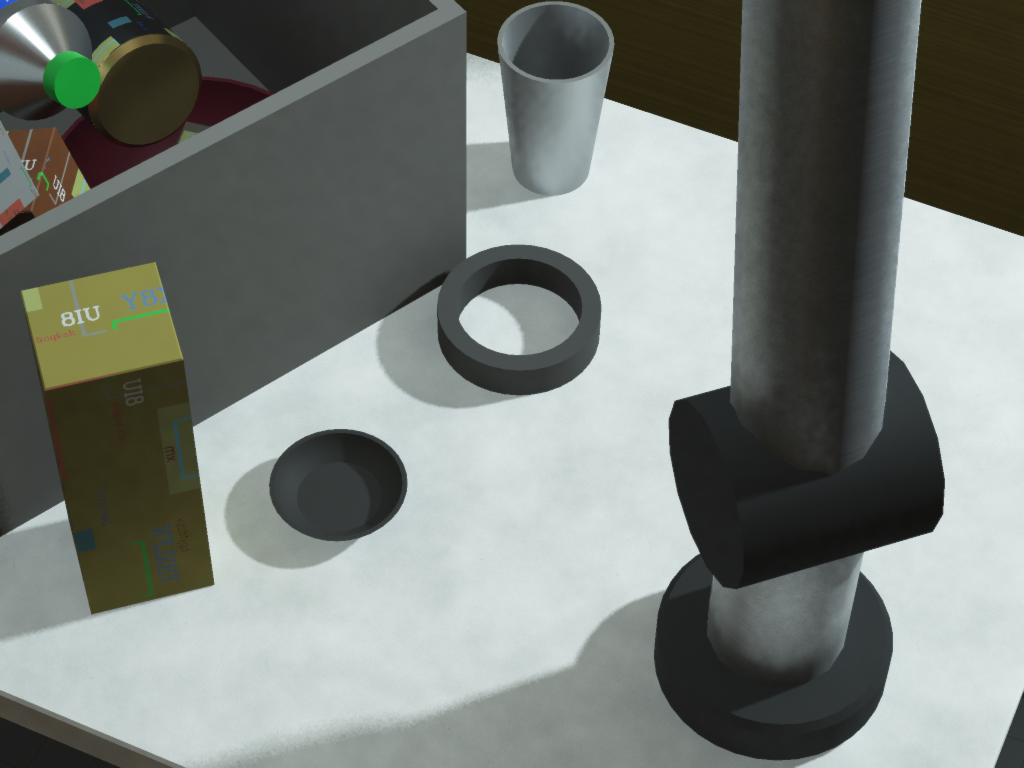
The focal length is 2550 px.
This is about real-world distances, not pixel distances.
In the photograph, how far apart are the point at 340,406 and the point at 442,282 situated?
113mm

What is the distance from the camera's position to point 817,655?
1.35 m

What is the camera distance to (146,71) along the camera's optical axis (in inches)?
59.25

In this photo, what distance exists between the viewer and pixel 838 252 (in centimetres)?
112.7

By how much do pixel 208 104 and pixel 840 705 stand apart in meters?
0.57

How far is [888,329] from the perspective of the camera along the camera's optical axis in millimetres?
1185

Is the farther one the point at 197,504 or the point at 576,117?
the point at 576,117

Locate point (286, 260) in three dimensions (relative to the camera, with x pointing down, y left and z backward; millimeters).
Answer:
(-71, 129, -1461)

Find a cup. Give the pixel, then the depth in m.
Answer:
[550, 107], 1.555 m

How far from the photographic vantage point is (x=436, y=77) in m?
1.44

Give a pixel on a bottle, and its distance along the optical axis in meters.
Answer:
(44, 60), 1.444 meters

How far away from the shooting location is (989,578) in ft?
4.76

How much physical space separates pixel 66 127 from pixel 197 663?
16.56 inches

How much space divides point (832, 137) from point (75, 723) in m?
0.56

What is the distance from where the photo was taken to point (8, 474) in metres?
1.43

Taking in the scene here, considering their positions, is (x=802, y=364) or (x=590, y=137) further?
(x=590, y=137)

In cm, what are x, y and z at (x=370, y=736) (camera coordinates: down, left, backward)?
(19.1, 7.7, -138.3)

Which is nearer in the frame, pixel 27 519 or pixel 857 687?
pixel 857 687

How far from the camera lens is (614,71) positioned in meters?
2.09
